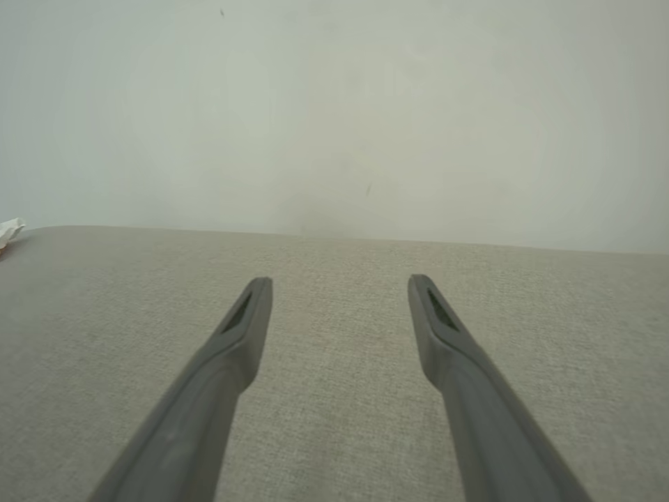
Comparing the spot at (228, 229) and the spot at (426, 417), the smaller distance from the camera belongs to the spot at (426, 417).
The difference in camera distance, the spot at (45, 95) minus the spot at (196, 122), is 3 inches.
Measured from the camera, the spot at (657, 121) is 14 inches away.
